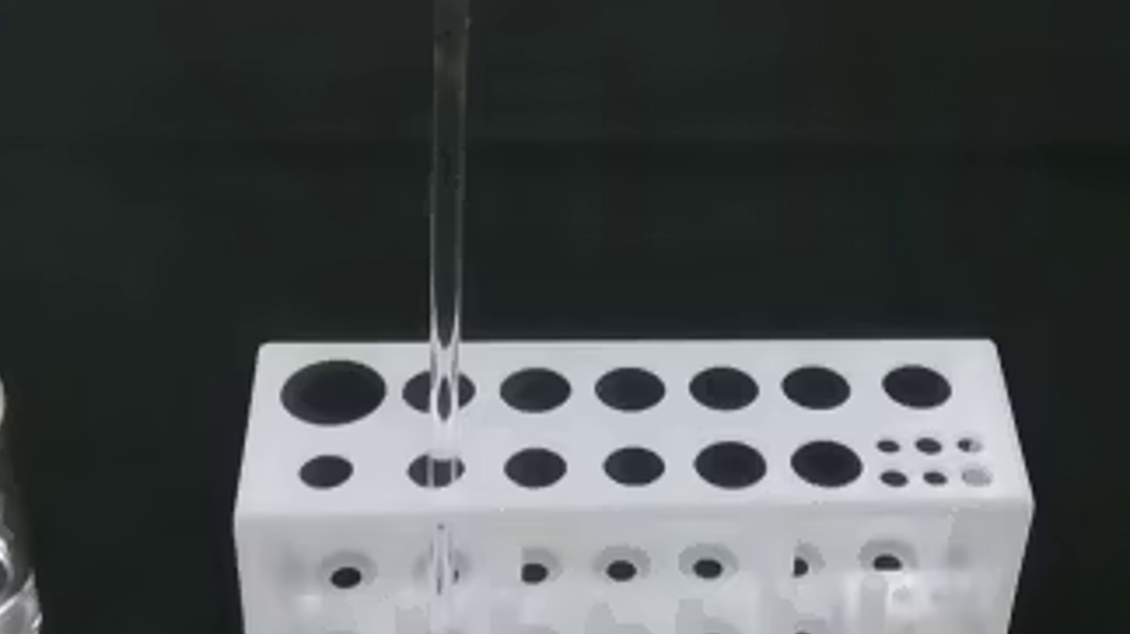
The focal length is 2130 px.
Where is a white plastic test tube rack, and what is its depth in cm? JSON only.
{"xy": [704, 562], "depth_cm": 65.1}
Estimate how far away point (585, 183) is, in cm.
86.1
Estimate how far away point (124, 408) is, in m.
0.74
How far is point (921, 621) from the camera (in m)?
0.65
